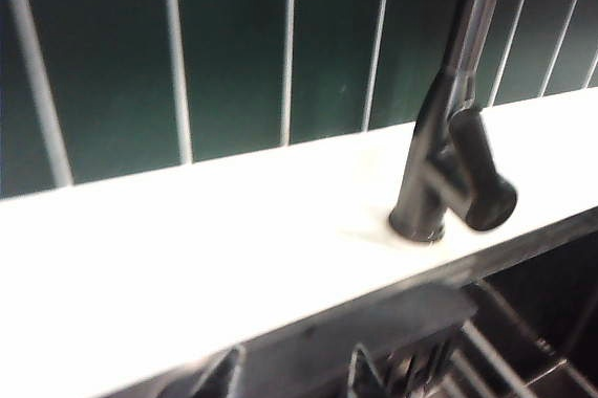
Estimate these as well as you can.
- side shift to align with the faucet at (451, 174): Right 3.2 in
- fingertip plane to the faucet at (451, 174): 8.7 in
